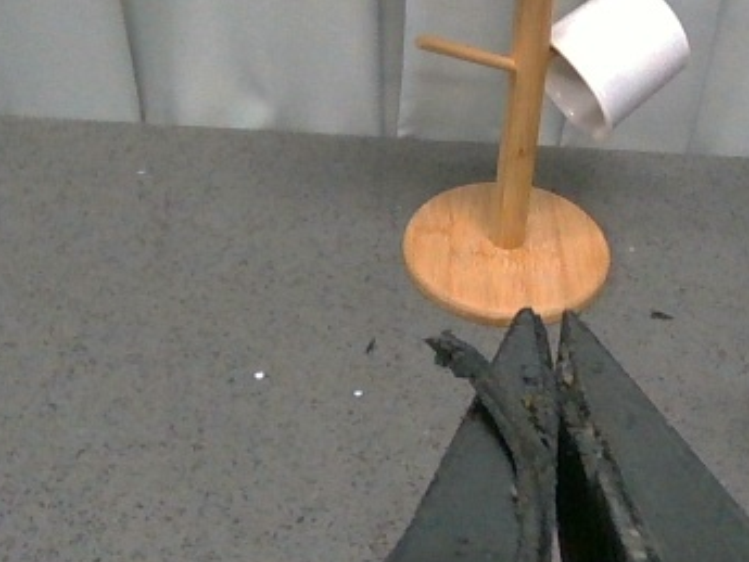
Imagine showing someone this image flipped left-to-right; which object would they see farther left, the white mug or the wooden mug tree?
A: the white mug B: the wooden mug tree
A
Numbering the items starting from the image's left edge, which gets number 1, the white mug or the wooden mug tree?
A: the wooden mug tree B: the white mug
A
